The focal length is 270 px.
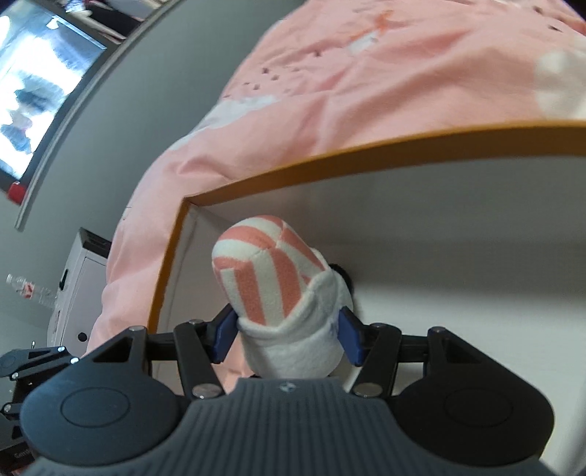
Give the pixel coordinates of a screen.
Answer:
(40,81)

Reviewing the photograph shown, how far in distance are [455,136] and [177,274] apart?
0.636ft

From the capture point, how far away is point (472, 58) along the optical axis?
0.141 meters

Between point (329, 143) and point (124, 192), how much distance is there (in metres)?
1.205

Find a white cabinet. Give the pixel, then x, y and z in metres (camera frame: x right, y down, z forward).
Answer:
[77, 289], at (-0.569, 0.115, 0.575)

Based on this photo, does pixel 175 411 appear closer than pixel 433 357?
Yes

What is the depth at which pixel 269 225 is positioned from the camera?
0.419 feet

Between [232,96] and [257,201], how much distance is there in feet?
1.241

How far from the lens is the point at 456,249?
0.161 m

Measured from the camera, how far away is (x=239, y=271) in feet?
0.376

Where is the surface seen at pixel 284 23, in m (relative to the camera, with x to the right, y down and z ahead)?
(-0.010, -0.516, 0.482)

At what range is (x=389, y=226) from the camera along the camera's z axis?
159mm

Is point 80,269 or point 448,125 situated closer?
point 448,125

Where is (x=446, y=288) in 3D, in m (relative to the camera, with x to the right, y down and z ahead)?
(0.104, 0.028, 0.159)

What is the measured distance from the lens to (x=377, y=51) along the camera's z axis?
0.218 m

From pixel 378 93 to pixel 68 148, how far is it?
1.307m

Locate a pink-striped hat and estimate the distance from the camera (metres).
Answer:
(271,286), 0.117 metres

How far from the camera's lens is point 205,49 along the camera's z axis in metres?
1.148

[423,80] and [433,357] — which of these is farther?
[423,80]

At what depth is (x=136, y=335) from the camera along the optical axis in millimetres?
79
